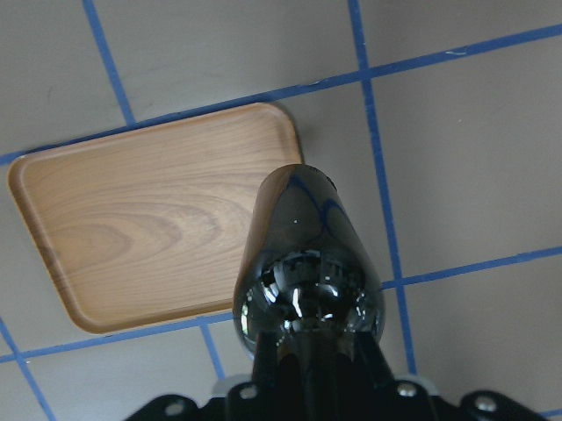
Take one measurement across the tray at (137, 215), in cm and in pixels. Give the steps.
Actual size ≈ 22.8 cm
Opposite edges: (145, 128), (187, 317)
Size in pixels = √((187 − 145)² + (317 − 128)²) = 194 px
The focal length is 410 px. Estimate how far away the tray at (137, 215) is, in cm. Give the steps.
Depth = focal length × actual size ÷ size in pixels = 410 × 22.8 ÷ 194 = 48.2 cm
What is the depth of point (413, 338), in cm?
50.9
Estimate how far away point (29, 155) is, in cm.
42.7
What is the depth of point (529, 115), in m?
0.42
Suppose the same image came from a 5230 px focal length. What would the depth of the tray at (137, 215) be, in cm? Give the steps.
Depth = focal length × actual size ÷ size in pixels = 5230 × 22.8 ÷ 194 = 614.7 cm
